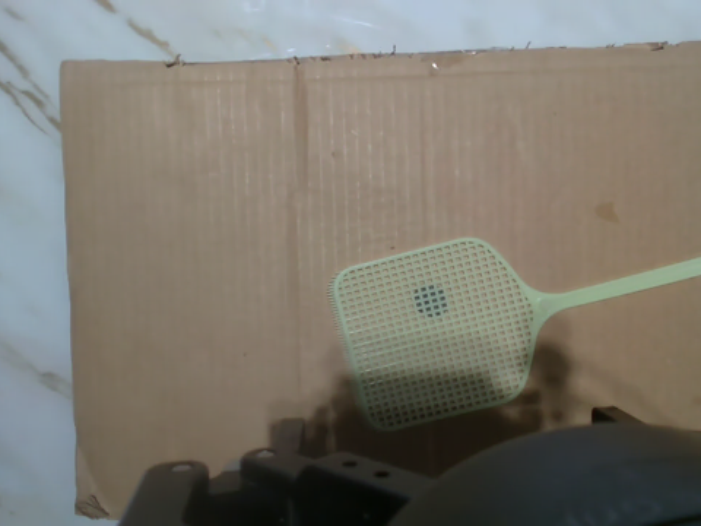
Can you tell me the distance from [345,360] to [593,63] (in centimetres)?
24.4

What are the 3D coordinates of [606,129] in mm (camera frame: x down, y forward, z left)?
(-84, 424, -161)

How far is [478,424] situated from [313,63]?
25.3 centimetres

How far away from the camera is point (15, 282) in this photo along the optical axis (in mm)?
418

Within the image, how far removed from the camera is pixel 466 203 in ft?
1.39

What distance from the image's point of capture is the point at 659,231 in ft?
1.40

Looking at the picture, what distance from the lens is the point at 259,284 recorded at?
0.42m

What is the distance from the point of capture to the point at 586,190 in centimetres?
42.4

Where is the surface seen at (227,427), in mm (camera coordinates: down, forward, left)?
(105, 420, 79)

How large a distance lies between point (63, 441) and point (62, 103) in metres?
0.22

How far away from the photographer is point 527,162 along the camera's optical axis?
16.67 inches

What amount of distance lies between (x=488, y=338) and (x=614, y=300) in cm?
8.3

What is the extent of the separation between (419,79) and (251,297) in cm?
17.5

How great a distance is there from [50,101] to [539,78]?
311mm

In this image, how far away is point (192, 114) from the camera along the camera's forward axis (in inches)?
16.43

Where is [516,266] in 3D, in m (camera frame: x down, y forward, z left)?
(0.002, 0.424, -0.105)

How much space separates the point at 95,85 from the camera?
0.41m

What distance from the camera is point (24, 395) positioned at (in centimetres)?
42.0
